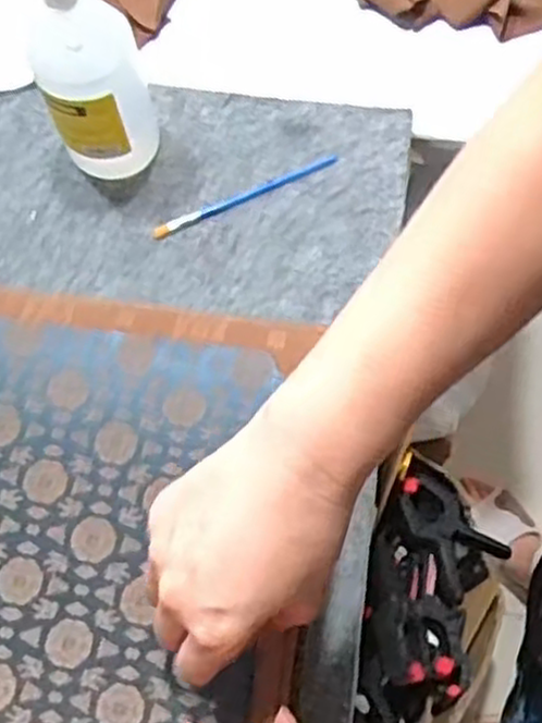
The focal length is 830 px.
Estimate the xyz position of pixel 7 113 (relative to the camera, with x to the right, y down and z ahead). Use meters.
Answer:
(-0.230, -0.216, 0.749)

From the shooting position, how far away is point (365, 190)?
69.4 cm

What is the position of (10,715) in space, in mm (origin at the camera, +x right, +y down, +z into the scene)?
(-134, 182, 429)

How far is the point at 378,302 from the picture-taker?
0.33m

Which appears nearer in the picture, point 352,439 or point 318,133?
point 352,439

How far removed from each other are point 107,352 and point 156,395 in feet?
0.13

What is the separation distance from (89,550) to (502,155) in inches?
11.72

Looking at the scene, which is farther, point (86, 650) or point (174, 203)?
point (174, 203)

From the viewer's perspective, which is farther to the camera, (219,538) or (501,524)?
(501,524)

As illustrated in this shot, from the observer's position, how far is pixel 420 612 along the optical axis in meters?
0.98

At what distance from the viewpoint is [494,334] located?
32.7cm

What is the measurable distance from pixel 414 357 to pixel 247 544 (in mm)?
106

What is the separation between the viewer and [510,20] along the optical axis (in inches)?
30.00

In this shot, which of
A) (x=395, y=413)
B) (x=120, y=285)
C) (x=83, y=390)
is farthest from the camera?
(x=120, y=285)

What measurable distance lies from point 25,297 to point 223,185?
0.818 feet

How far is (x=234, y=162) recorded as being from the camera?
721mm

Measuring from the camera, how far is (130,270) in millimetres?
689

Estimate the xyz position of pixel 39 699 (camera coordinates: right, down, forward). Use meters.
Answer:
(-0.119, 0.175, 0.430)

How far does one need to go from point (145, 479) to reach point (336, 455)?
0.546 ft

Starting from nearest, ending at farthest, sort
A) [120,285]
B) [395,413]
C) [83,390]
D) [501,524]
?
[395,413]
[83,390]
[120,285]
[501,524]

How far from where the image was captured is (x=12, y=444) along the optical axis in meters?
0.48

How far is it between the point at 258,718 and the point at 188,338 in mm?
215

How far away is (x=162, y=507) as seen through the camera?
38.4 centimetres
